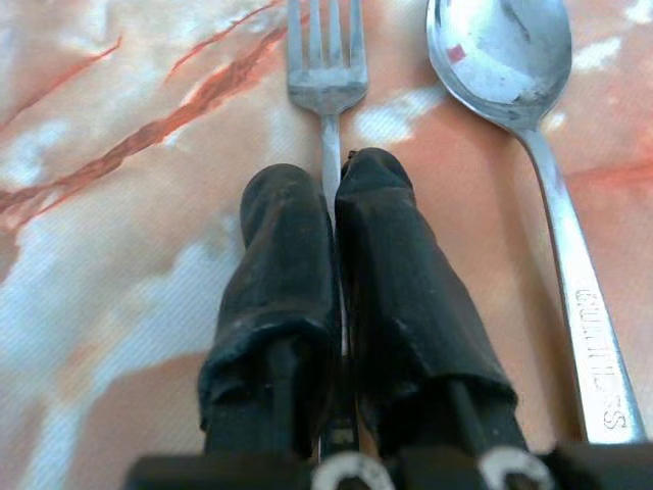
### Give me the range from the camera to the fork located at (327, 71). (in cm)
12.4 cm

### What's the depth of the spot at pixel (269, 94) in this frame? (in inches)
4.9 in

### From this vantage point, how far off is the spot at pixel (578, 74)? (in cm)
11.9 cm

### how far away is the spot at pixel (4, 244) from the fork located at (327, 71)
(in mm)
99 mm

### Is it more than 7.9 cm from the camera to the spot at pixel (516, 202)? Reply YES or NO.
YES

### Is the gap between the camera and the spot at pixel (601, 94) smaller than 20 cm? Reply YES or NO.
YES

